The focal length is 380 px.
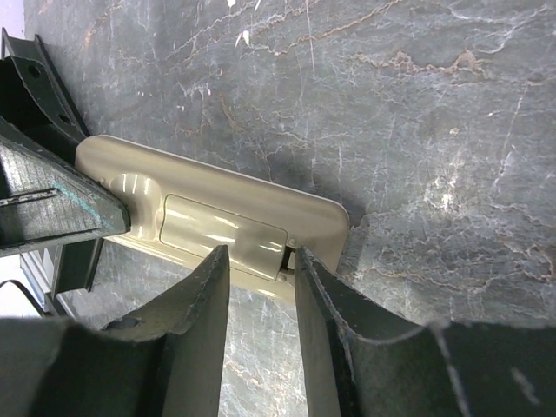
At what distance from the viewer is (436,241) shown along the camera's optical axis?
0.450 feet

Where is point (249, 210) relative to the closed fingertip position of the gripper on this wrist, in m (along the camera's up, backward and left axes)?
(0.016, -0.004, 0.005)

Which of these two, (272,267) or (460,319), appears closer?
(460,319)

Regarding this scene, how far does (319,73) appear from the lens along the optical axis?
16.8cm

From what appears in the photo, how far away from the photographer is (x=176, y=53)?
0.813 ft

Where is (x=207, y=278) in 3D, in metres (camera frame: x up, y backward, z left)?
(-0.020, -0.105, 0.020)

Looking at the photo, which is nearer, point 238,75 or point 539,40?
point 539,40

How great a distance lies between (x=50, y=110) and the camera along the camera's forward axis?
200mm

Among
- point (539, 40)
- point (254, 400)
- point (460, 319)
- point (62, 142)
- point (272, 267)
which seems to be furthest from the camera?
point (254, 400)

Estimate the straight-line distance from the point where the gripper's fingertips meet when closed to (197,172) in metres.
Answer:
0.045

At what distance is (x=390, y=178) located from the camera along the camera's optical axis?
0.484 feet

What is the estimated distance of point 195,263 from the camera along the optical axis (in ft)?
0.539

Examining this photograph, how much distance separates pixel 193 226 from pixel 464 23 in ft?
0.405

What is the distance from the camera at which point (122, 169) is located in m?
0.165

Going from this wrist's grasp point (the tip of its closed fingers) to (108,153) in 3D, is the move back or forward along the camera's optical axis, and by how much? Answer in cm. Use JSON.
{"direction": "forward", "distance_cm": 1.9}

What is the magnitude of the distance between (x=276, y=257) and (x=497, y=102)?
0.094 meters

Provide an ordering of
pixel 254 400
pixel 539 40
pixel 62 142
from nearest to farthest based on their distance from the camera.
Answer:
pixel 539 40 < pixel 62 142 < pixel 254 400

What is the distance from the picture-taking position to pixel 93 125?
367mm

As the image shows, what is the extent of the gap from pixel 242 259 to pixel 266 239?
0.013 m

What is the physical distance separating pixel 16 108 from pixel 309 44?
0.523 ft

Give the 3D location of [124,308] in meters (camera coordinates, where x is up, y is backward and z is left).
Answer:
(-0.095, -0.351, 0.146)

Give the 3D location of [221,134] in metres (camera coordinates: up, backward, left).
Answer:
(0.044, -0.222, 0.034)

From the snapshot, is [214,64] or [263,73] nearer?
[263,73]

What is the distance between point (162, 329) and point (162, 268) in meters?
0.231

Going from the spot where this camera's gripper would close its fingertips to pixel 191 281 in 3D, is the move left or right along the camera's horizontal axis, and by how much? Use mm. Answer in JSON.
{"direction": "left", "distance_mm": 18}

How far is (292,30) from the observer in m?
0.176

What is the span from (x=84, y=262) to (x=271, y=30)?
1.037 feet
